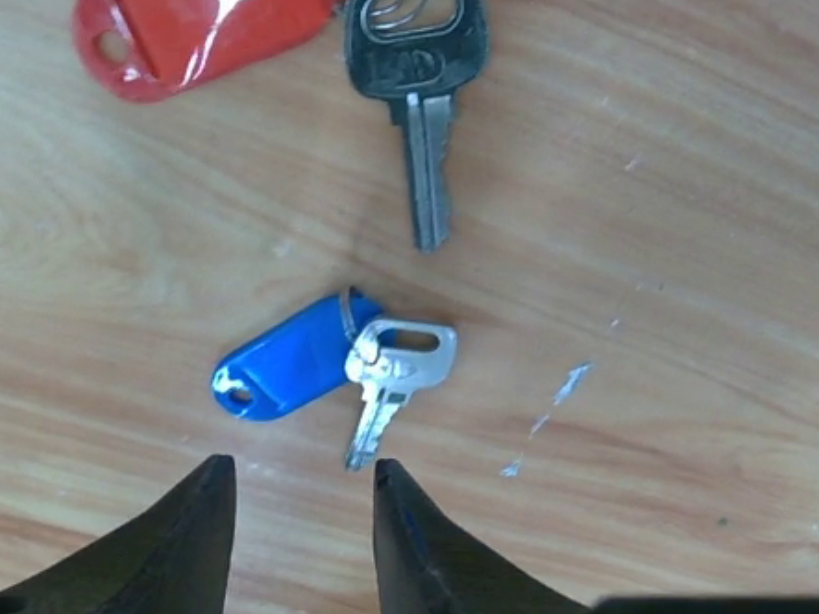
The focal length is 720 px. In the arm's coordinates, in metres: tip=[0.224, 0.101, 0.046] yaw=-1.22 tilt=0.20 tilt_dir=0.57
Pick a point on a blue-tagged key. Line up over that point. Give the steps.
Blue-tagged key: at (291, 367)
Spot straight below the gripper: (312, 381)
Offset right in the picture ≈ -0.005 m
Offset up in the picture ≈ 0.004 m
Picture right, in the arm's axes = (cos(yaw), sin(yaw)) = (cos(-1.22), sin(-1.22)) = (0.344, -0.939)
Picture up, in the arm's axes = (-sin(yaw), cos(yaw)) = (0.939, 0.344)
Move = offset right × picture right + offset up × picture up = -0.005 × (0.344, -0.939) + 0.004 × (0.939, 0.344) = (0.002, 0.006) m
Target = tip + move = (0.224, 0.101) + (0.002, 0.006) = (0.226, 0.107) m
Length of the move = √(0.002² + 0.006²) = 0.006 m
Lined up before moving (within 0.02 m)? 0.006 < 0.02, so yes
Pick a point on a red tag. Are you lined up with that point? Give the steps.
Red tag: at (176, 17)
Spot straight below the gripper: (312, 381)
Offset right in the picture ≈ -0.022 m
Offset up in the picture ≈ 0.080 m
Picture right, in the arm's axes = (cos(yaw), sin(yaw)) = (cos(-1.22), sin(-1.22)) = (0.344, -0.939)
Picture up, in the arm's axes = (-sin(yaw), cos(yaw)) = (0.939, 0.344)
Move = offset right × picture right + offset up × picture up = -0.022 × (0.344, -0.939) + 0.080 × (0.939, 0.344) = (0.068, 0.048) m
Target = tip + move = (0.224, 0.101) + (0.068, 0.048) = (0.292, 0.149) m
Length of the move = √(0.068² + 0.048²) = 0.083 m
Lined up (within 0.02 m)? 0.083 ≥ 0.02, so no
